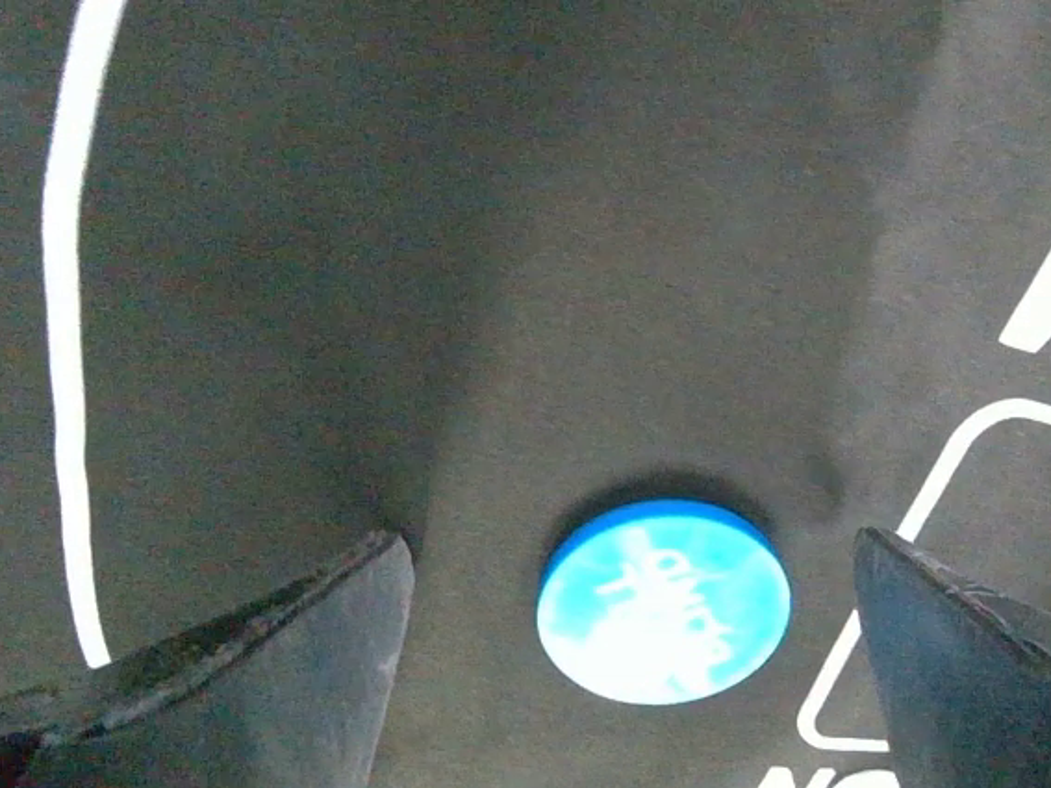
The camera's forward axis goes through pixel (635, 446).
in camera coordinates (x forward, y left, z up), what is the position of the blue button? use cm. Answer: (15.5, -0.6, -3.0)
